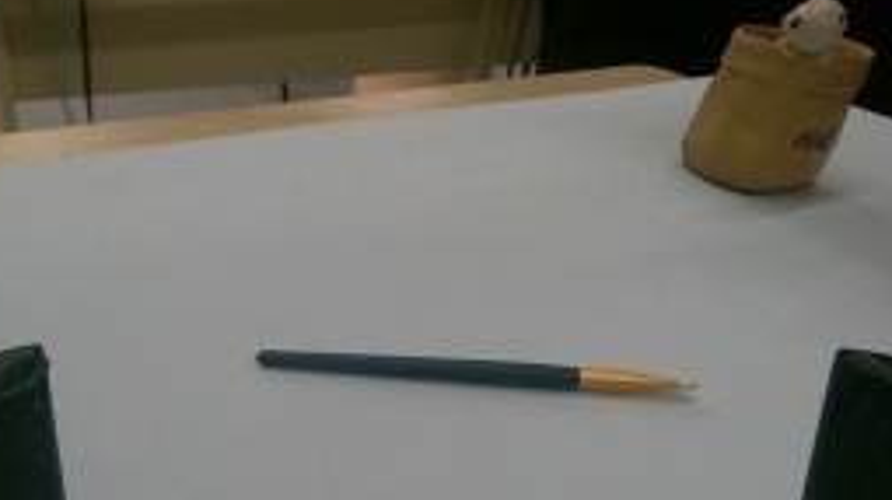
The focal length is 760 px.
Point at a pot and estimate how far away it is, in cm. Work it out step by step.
Pixel: (771, 113)
Edge pixels: (714, 79), (838, 136)
Size in the image = √((838 - 714)² + (136 - 79)²) = 136 px
True size ≈ 7.6 cm
Distance = focal length · true size / size in the image = 760 · 7.6 / 136 = 42.5 cm
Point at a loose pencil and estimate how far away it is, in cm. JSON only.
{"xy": [470, 372], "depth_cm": 25.6}
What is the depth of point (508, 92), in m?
0.617
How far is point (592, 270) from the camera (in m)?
0.334
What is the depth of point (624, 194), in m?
0.410
